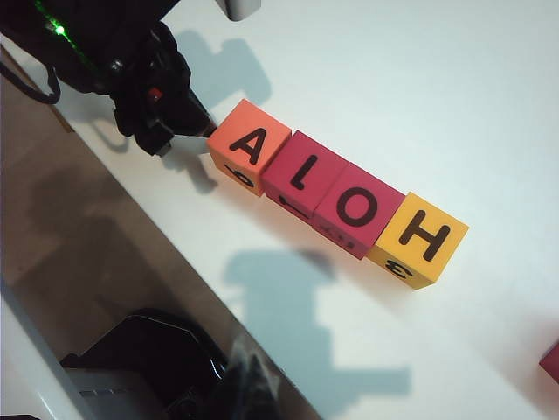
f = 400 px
[INFO] tool tip to the yellow block at (420, 238) along axis: 175 mm
[INFO] finger-to-orange cube at (249, 137) gap: 241 mm
[INFO] sideways offset of the yellow block at (420, 238) from fingertips: right 104 mm
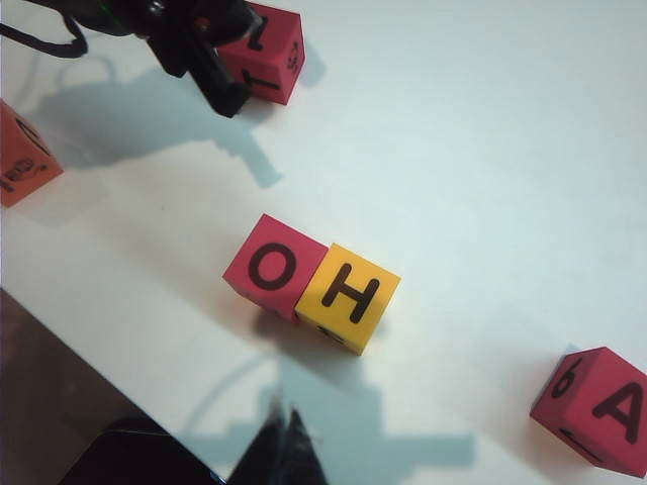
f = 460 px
[INFO] tool tip to the yellow block at (349, 292) along axis: 166 mm
[INFO] sideways offset of the yellow block at (349, 292) from fingertips: right 18 mm
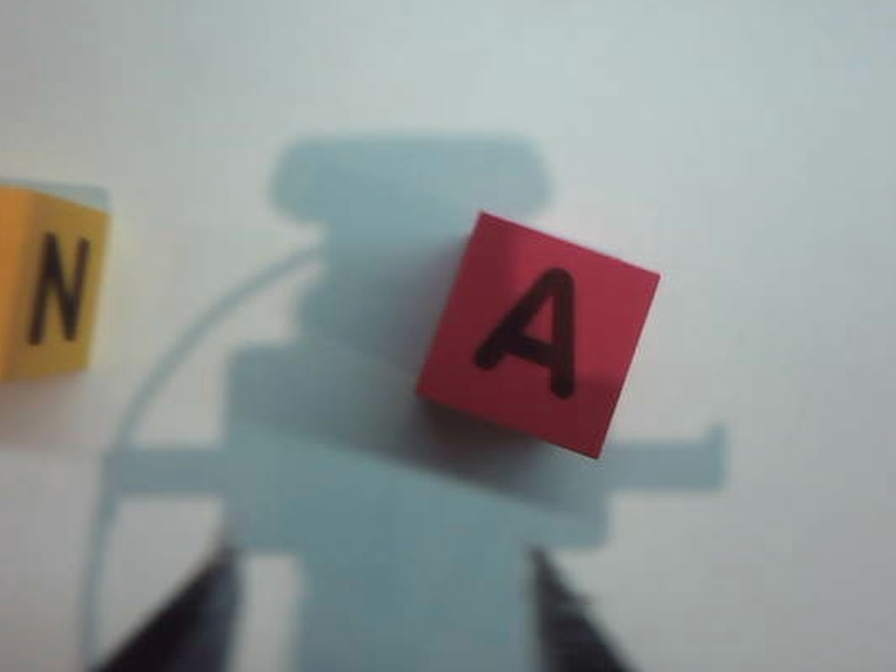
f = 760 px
[INFO] tool tip to the yellow block at (5, 260) along axis: 105 mm
[INFO] sideways offset of the yellow block at (5, 260) from fingertips: left 109 mm
